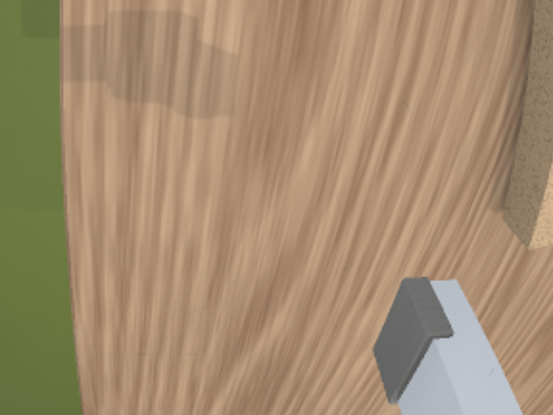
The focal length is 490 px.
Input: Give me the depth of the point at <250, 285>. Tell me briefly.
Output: I'd say 24.6 cm.
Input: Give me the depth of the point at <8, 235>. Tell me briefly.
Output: I'd say 125.4 cm.
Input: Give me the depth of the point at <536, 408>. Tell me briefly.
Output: I'd say 41.8 cm.
